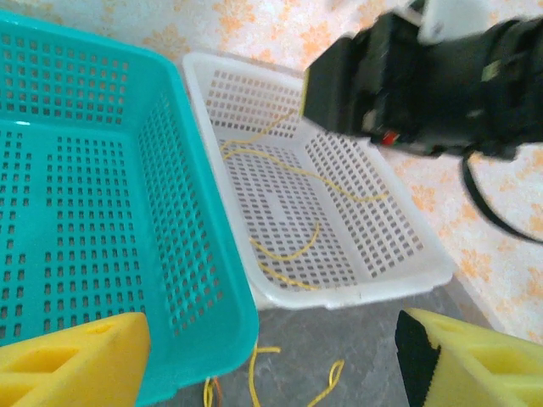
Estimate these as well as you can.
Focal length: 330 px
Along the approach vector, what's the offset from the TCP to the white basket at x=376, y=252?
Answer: 30.0 cm
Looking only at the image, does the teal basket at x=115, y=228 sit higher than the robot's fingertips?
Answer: yes
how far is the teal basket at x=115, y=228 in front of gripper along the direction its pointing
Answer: 21.7 cm
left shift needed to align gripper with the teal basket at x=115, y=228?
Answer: yes
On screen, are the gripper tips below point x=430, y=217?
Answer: yes
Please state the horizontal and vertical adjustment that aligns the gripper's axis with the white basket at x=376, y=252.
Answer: 13.7 cm to the right; 17.6 cm down
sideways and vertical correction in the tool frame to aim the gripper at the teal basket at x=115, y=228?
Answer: 15.6 cm to the left; 9.5 cm down
